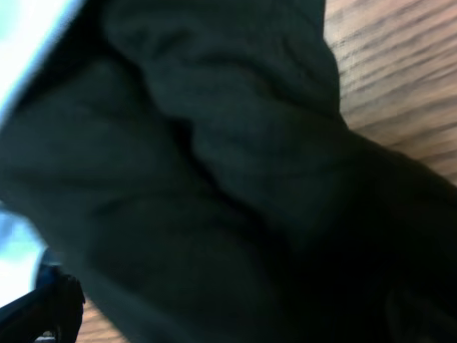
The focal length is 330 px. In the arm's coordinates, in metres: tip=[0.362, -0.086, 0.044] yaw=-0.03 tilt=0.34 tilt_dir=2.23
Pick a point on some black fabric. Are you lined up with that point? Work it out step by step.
Black fabric: at (240, 226)
Spot straight below the gripper: (248, 258)
Error right in the image ~ -0.005 m
Error up in the image ~ 0.010 m
Image right, in the arm's axes = (cos(yaw), sin(yaw)) = (cos(-0.03), sin(-0.03)) = (1.000, -0.030)
Image up, in the arm's axes = (-sin(yaw), cos(yaw)) = (0.030, 1.000)
Move = error right * image right + error up * image up = -0.005 * (1.000, -0.030) + 0.010 * (0.030, 1.000) = (-0.005, 0.010) m
New position = tip + move = (0.362, -0.086) + (-0.005, 0.010) = (0.357, -0.076) m
Distance to move = sqrt((-0.005)**2 + 0.010**2) = 0.011 m
Lined up (within 0.02 m)? 0.011 < 0.02, so yes
